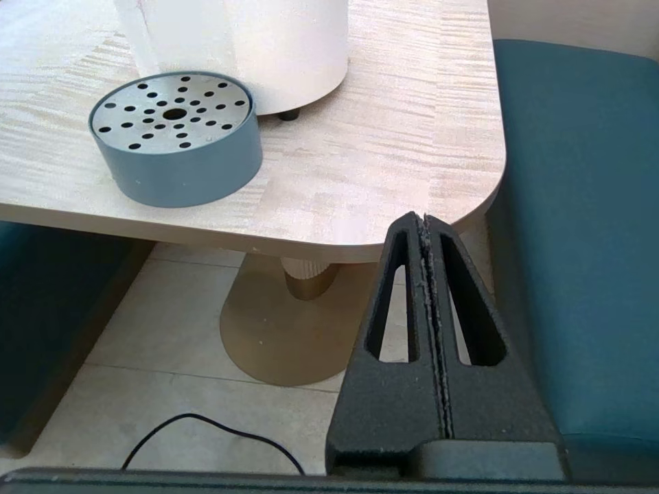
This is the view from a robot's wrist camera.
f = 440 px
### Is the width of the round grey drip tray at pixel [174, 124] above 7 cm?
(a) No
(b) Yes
(b) Yes

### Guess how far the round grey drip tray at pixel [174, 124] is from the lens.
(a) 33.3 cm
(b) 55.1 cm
(a) 33.3 cm

